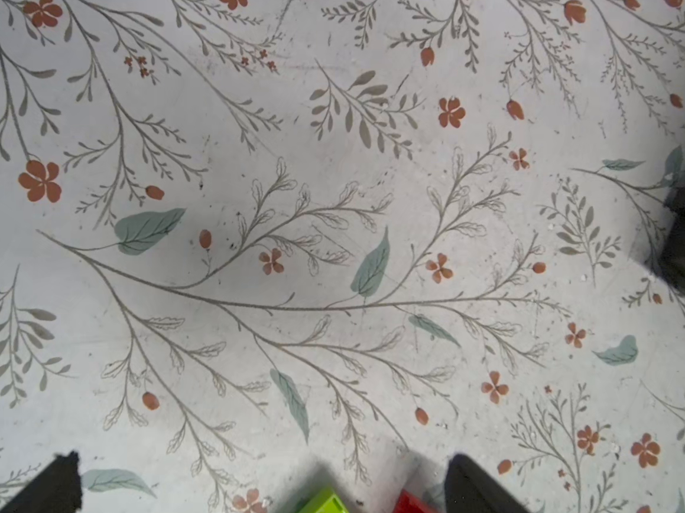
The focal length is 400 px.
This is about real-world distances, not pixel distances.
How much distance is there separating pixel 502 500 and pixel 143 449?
0.460 feet

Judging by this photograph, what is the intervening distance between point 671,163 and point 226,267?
26.7cm

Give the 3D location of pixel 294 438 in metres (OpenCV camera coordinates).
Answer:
(-0.023, 0.078, 0.182)

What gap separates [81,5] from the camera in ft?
0.539

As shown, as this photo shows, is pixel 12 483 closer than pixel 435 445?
Yes

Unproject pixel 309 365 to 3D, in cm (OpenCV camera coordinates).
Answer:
(-1.7, 4.8, 18.9)

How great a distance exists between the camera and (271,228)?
0.188 metres

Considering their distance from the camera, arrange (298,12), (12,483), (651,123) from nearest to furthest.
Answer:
1. (12,483)
2. (298,12)
3. (651,123)

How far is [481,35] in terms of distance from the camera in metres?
0.241

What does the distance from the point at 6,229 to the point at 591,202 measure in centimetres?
29.9

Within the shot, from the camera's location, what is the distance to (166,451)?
0.530 feet

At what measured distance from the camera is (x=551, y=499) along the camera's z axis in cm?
22.7

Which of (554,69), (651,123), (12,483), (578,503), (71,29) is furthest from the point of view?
(651,123)

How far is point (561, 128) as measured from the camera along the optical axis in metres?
0.253

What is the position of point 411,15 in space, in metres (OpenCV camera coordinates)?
(0.035, -0.123, 0.227)

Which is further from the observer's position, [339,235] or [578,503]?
[578,503]

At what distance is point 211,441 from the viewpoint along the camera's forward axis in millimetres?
169

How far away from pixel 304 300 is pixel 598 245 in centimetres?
17.0

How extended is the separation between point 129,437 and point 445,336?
15.6 centimetres

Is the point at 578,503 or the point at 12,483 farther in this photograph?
the point at 578,503

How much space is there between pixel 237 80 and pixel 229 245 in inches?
3.04

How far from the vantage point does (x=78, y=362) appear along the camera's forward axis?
0.151 meters

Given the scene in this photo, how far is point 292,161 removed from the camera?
7.67 inches
